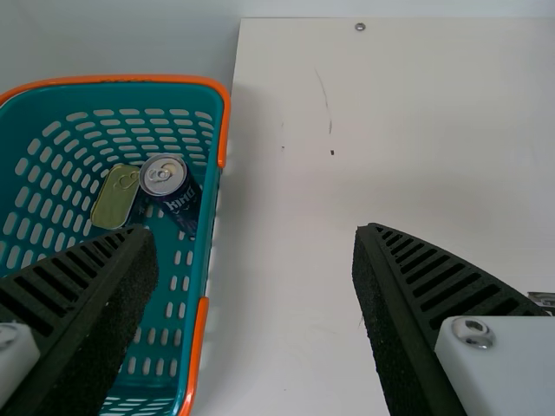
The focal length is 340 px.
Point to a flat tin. (114, 198)
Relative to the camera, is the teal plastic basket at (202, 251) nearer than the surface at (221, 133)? Yes.
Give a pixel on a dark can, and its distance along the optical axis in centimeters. (177, 195), 37.7 cm
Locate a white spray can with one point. No white spray can in this image.
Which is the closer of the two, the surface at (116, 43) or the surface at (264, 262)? surface at (264, 262)
